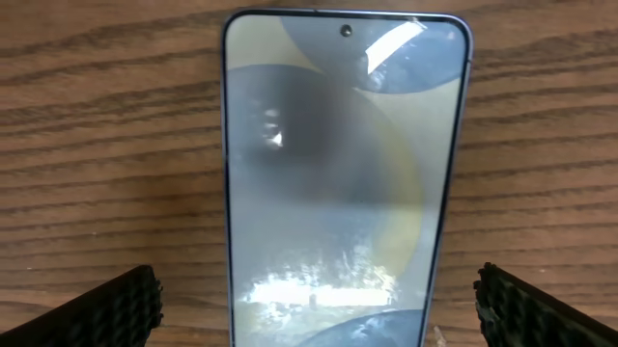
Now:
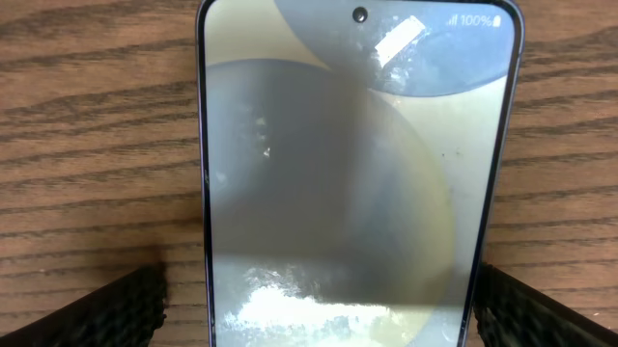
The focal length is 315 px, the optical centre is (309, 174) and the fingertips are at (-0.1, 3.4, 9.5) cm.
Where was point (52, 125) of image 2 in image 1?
[105, 116]
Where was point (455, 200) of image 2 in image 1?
[422, 175]
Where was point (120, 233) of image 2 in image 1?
[156, 203]
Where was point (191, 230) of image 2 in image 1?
[212, 201]
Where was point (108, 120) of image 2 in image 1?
[148, 111]
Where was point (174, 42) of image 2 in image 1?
[201, 51]
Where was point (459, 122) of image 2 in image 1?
[423, 114]
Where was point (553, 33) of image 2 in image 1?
[501, 43]
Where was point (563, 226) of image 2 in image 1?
[513, 199]
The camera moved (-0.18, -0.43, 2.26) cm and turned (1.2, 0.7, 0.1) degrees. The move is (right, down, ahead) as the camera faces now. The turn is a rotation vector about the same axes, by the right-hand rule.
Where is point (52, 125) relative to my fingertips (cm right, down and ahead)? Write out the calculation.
Same point in image 1: (105, 116)
Lens distortion: small
Corrected for the turn = (105, 116) rotated by (-1.2, -0.7, -0.1) degrees = (100, 123)
Shift in x = 100 − 52 = 48 px
Pixels from centre = 100 − 309 = -209 px
Depth = (focal length × move right − pixels from centre × move ahead) / shift = (315 × (-0.18) − (-209) × 2.26) / 48 = (-56.7 − (-472.34)) / 48 = 415.64 / 48 = 8.7 cm
Right of the camera ≈ -7.2 cm
Down from the camera ≈ -1.3 cm
Offset = (right, down, depth) − fingertips = (-7.2, -1.3, 8.7) − (-0.1, 3.4, 9.5) = (-7.1, -4.7, -0.8) cm
Would closing now pinch that exact spot? no
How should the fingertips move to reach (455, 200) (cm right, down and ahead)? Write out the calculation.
Same point in image 1: (422, 175)
Lens distortion: small
Corrected for the turn = (422, 175) rotated by (-1.2, -0.7, -0.1) degrees = (418, 181)
Shift in x = 418 − 455 = -37 px
Pixels from centre = 418 − 309 = 109 px
Depth = (focal length × move right − pixels from centre × move ahead) / shift = (315 × (-0.18) − 109 × 2.26) / (-37) = (-56.7 − 246.34) / (-37) = -303.04 / (-37) = 8.2 cm
Right of the camera = (x − centre x) × depth / focal length = (455 − 309) × 8.2 / 315 = 3.8 cm
Down from the camera = (y − centre y) × depth / focal length = (200 − 174) × 8.2 / 315 = 0.7 cm
Offset = (right, down, depth) − fingertips = (3.8, 0.7, 8.2) − (-0.1, 3.4, 9.5) = (3.9, -2.7, -1.3) cm
Would closing now pinch that exact spot? no
